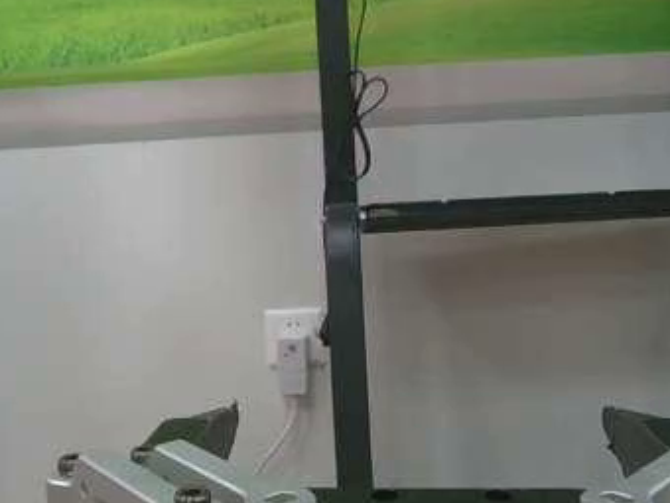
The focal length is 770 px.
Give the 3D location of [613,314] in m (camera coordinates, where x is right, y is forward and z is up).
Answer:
(0.416, 1.127, -0.094)

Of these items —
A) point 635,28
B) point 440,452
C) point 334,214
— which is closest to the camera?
point 334,214

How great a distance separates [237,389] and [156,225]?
271 millimetres

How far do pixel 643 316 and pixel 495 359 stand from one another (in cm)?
23.0

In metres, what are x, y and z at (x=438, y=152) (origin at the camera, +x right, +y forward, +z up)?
(0.151, 1.112, 0.143)

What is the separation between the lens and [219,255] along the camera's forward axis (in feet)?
3.77

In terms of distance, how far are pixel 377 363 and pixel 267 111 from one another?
0.41 metres

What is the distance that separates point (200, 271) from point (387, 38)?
17.09 inches

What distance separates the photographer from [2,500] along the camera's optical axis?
1.22 meters

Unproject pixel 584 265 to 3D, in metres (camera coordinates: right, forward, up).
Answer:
(0.369, 1.120, -0.021)

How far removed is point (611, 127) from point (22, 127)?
85.3 cm

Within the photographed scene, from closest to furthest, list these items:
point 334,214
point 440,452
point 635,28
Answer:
point 334,214
point 635,28
point 440,452

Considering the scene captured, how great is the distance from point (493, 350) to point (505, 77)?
400mm

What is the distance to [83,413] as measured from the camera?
3.920 ft

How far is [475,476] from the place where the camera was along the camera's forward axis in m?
1.17

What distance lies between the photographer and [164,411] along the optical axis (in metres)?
1.19

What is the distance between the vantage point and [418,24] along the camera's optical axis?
42.90 inches

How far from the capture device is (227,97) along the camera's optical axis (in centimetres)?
112.0

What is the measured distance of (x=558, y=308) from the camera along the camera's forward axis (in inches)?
44.51

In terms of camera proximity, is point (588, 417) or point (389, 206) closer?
point (389, 206)

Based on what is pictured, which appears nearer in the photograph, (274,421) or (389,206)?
(389,206)

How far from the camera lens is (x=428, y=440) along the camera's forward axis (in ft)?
3.83

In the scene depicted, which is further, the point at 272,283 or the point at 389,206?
the point at 272,283
